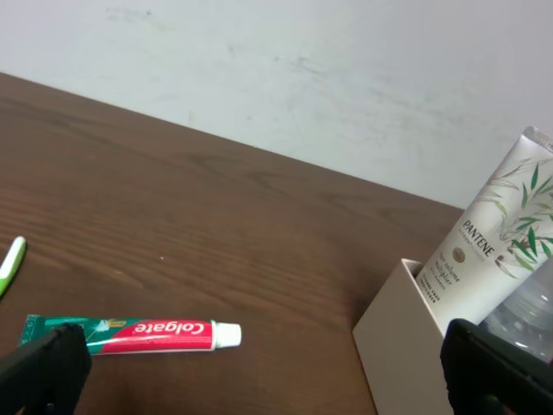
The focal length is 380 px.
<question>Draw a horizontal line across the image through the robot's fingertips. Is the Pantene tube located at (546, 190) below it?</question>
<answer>no</answer>
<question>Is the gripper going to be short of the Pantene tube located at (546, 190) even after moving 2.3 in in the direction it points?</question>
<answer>yes</answer>
